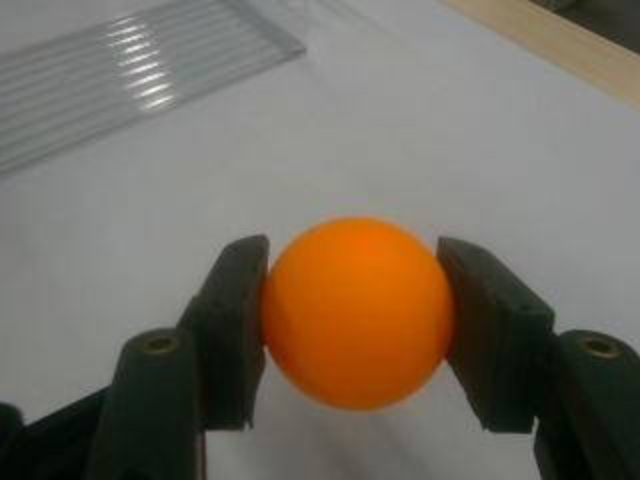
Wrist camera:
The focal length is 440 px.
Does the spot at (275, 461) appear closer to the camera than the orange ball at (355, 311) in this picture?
No.
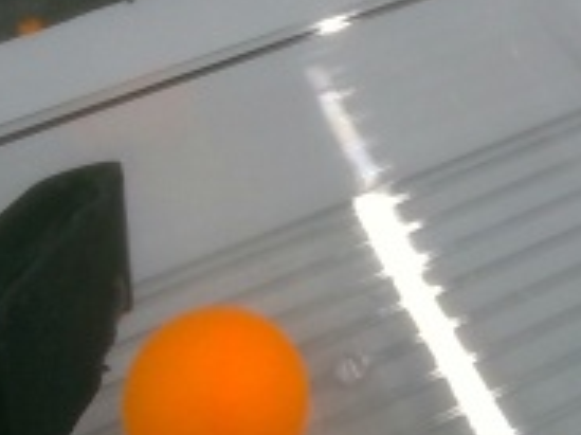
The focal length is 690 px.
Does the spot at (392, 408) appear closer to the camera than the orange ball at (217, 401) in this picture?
No.
